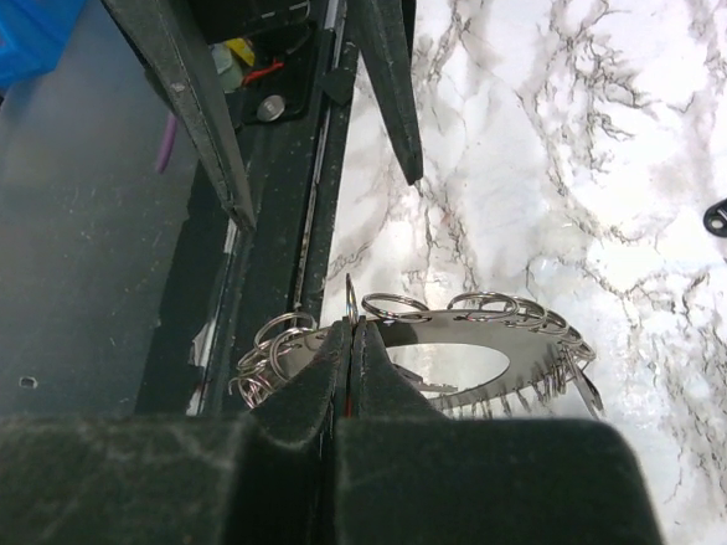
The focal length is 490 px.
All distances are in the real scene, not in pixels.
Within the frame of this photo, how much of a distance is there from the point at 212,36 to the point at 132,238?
1.138 ft

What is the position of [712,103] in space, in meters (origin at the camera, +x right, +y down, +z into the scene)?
(0.230, -0.111, 0.310)

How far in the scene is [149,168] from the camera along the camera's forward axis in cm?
49.9

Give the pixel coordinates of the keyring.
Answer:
(460, 332)

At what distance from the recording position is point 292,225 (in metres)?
0.402

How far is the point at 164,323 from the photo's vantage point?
1.349 feet

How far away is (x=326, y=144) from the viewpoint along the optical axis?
426 millimetres

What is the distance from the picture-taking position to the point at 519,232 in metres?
0.327

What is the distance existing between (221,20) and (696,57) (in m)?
0.328

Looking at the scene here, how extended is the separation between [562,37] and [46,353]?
52.3 centimetres

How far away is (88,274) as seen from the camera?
47.2cm

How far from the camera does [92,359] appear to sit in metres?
0.428

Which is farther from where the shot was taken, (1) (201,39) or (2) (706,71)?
(2) (706,71)

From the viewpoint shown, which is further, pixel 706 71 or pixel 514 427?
pixel 706 71

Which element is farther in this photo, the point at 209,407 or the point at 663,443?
the point at 209,407

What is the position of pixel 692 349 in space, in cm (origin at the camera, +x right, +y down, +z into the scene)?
(18.3, 4.3, 26.3)

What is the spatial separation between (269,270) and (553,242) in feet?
0.705

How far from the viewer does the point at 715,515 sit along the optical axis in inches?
9.18
